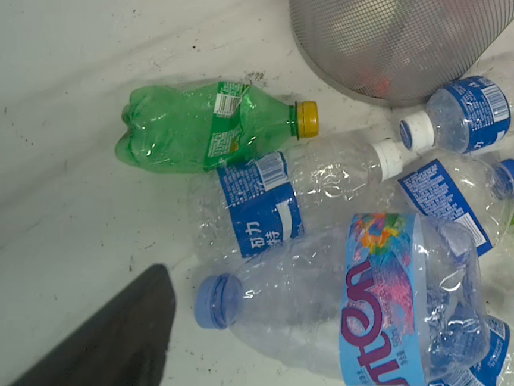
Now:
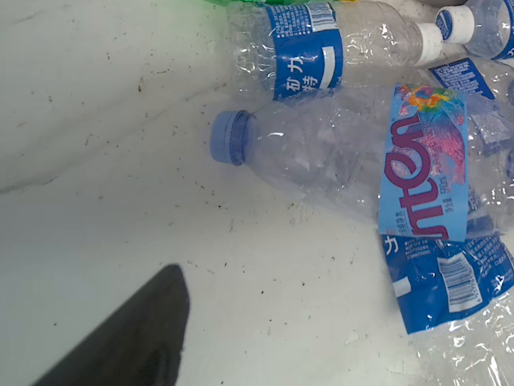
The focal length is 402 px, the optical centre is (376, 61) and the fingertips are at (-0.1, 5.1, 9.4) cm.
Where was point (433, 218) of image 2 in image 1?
[391, 372]
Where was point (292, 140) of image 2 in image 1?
[261, 302]
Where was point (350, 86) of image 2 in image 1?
[312, 231]
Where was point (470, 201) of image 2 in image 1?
[421, 350]
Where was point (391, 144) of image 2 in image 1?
[347, 297]
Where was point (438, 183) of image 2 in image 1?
[390, 336]
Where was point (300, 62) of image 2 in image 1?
[257, 224]
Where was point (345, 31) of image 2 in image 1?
[298, 180]
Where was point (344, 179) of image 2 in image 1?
[310, 337]
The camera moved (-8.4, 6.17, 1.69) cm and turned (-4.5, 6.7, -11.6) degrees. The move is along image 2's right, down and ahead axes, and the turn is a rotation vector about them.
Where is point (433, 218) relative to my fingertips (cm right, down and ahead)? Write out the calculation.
Same point in image 1: (391, 372)
Lens distortion: small
With the camera's turn undone = (391, 372) rotated by (4.5, -6.7, 11.6) degrees = (288, 320)
Shift in x = 288 - 433 = -145 px
Pixels from centre = 288 - 376 = -88 px
Depth = (focal length × move right - pixels from centre × move ahead) / shift = (402 × (-8.4) - (-88) × 1.69) / (-145) = (-3376.8 - (-148.72)) / (-145) = -3228.08 / (-145) = 22.3 cm
Right of the camera ≈ 3.2 cm
Down from the camera ≈ 8.2 cm
Offset = (right, down, depth) - fingertips = (3.2, 8.2, 22.3) - (-0.1, 5.1, 9.4) = (3.3, 3.1, 12.9) cm
Between the fingers? no
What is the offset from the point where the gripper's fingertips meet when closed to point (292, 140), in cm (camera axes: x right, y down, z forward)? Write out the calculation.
Same point in image 1: (261, 302)
Lens distortion: small
With the camera's turn undone = (261, 302) rotated by (4.5, -6.7, 11.6) degrees = (170, 239)
Shift in x = 170 - 292 = -122 px
Pixels from centre = 170 - 376 = -206 px
Depth = (focal length × move right - pixels from centre × move ahead) / shift = (402 × (-8.4) - (-206) × 1.69) / (-122) = (-3376.8 - (-348.14)) / (-122) = -3028.66 / (-122) = 24.8 cm
Right of the camera ≈ -5.2 cm
Down from the camera ≈ 4.6 cm
Offset = (right, down, depth) - fingertips = (-5.2, 4.6, 24.8) - (-0.1, 5.1, 9.4) = (-5.1, -0.5, 15.4) cm
Between the fingers? no
